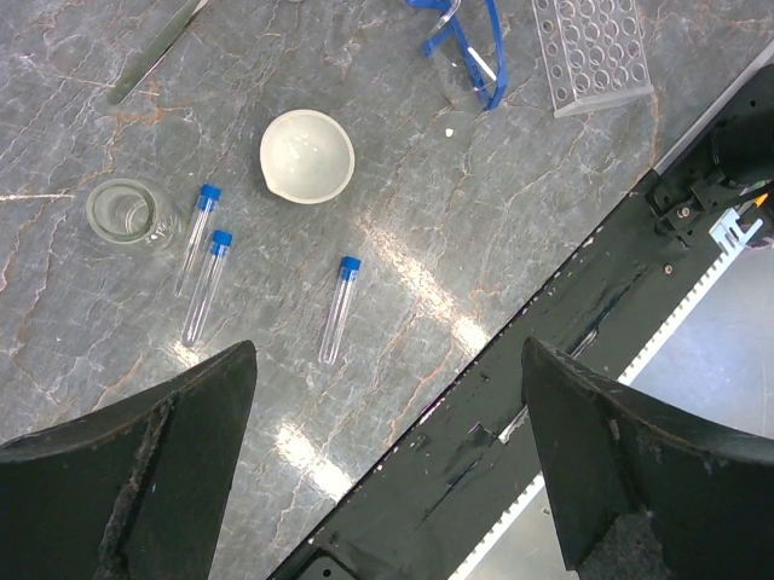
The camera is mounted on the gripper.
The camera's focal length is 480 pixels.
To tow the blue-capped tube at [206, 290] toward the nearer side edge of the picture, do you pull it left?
Yes.

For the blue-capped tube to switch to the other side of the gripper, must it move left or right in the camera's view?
Right.

